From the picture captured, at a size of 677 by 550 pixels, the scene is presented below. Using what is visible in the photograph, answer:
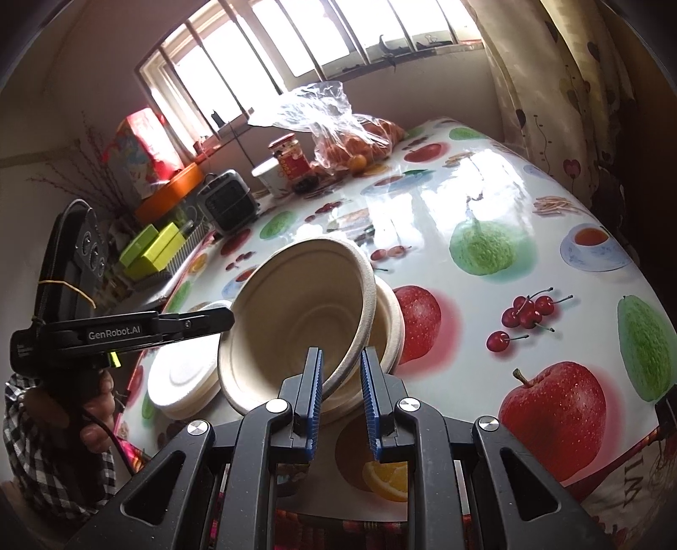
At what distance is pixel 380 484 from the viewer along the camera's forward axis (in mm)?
133

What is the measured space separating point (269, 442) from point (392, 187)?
1.346 ft

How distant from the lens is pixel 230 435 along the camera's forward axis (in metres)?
0.067

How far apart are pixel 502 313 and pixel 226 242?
564 millimetres

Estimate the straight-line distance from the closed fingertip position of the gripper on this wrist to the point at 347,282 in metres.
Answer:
0.070

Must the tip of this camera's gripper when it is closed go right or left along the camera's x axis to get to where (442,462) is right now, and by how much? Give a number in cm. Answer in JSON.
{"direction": "right", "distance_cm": 2.6}

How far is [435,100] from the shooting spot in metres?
0.561

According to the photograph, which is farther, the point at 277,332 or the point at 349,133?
the point at 349,133

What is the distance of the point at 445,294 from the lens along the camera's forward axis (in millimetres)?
218

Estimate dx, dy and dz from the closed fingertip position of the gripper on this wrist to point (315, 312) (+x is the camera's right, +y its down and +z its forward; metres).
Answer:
(-0.019, -0.017, 0.077)

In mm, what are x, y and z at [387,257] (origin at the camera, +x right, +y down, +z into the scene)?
(55, -34, 286)

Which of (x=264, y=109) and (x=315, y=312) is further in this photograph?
(x=264, y=109)

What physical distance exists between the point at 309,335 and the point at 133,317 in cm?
13.0

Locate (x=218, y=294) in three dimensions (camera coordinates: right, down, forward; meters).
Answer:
(-0.201, 0.013, 0.405)

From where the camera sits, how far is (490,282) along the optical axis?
20.1 cm

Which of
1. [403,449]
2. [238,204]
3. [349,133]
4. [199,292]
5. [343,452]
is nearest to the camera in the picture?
[403,449]

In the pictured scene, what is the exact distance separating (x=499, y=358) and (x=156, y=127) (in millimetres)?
1085

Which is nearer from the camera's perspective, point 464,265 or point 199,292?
point 464,265

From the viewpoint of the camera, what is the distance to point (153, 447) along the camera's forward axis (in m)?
0.229

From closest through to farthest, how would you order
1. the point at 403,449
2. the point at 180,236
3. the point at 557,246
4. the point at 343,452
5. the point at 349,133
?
the point at 403,449, the point at 343,452, the point at 557,246, the point at 349,133, the point at 180,236

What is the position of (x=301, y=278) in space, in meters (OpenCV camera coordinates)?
(-0.029, -0.007, 0.204)

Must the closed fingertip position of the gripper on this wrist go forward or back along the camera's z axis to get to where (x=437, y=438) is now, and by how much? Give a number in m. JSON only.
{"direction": "back", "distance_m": 0.068}

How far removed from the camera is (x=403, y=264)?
0.874ft

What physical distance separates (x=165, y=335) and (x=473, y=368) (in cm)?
20.6

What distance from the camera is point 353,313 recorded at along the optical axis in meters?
0.187

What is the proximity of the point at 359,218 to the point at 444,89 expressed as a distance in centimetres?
55.4

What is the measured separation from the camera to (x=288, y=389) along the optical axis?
0.090 meters
